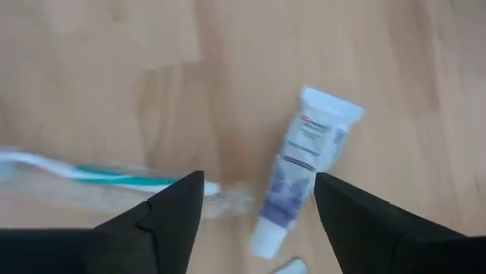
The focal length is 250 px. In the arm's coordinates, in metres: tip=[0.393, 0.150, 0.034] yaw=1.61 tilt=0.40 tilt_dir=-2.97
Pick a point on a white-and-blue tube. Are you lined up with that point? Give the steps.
White-and-blue tube: at (304, 167)
Where the gripper would land: (262, 171)
Offset right in the picture ≈ 0.022 m
Offset up in the picture ≈ 0.004 m
Picture right, in the arm's axes = (cos(yaw), sin(yaw)) = (cos(1.61), sin(1.61)) = (-0.039, 0.999)
Picture up, in the arm's axes = (-sin(yaw), cos(yaw)) = (-0.999, -0.039)
Move = offset right × picture right + offset up × picture up = 0.022 × (-0.039, 0.999) + 0.004 × (-0.999, -0.039) = (-0.005, 0.022) m
New position = tip + move = (0.393, 0.150) + (-0.005, 0.022) = (0.388, 0.172) m
Distance to move = √((-0.005)² + 0.022²) = 0.023 m
Lined up (within 0.02 m)? 0.023 ≥ 0.02, so no
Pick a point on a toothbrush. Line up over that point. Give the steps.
Toothbrush: at (90, 176)
Where the gripper would land: (262, 171)
Offset right in the picture ≈ -0.100 m
Offset up in the picture ≈ -0.003 m
Picture right, in the arm's axes = (cos(yaw), sin(yaw)) = (cos(1.61), sin(1.61)) = (-0.039, 0.999)
Picture up, in the arm's axes = (-sin(yaw), cos(yaw)) = (-0.999, -0.039)
Move = offset right × picture right + offset up × picture up = -0.100 × (-0.039, 0.999) + (-0.003) × (-0.999, -0.039) = (0.007, -0.100) m
New position = tip + move = (0.393, 0.150) + (0.007, -0.100) = (0.400, 0.050) m
Distance to move = √(0.007² + (-0.100)²) = 0.100 m
Lined up already (within 0.02 m)? 0.100 ≥ 0.02, so no
